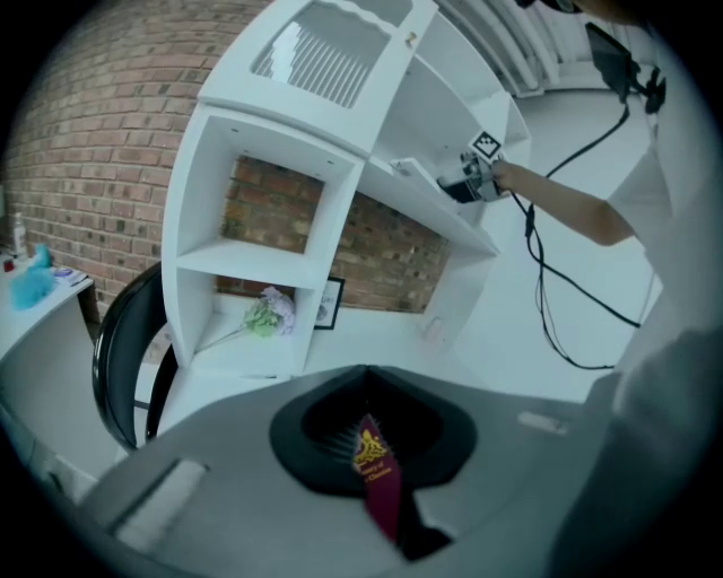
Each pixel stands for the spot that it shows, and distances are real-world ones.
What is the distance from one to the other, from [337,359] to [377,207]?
57.2 cm

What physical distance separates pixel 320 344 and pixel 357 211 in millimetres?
494

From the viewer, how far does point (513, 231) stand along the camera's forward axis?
577 mm

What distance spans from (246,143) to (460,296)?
3.118 feet

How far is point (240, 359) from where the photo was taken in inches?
13.46

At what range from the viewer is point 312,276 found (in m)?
0.35

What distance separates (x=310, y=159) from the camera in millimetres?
295

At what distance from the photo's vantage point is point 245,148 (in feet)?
0.90

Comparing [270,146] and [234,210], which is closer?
[270,146]

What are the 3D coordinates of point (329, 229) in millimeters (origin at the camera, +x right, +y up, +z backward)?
(-66, 104, -316)

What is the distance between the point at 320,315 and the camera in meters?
0.60

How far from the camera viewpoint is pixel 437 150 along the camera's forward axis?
55.9 centimetres

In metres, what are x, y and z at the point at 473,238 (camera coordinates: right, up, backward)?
(0.404, 0.164, -0.551)

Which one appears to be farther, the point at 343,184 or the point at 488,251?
the point at 488,251

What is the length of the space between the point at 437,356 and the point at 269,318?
2.275ft

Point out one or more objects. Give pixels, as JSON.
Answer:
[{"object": "thin maroon book", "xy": [383, 497]}]

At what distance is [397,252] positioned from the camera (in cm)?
76.3

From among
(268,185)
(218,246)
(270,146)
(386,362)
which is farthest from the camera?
(386,362)
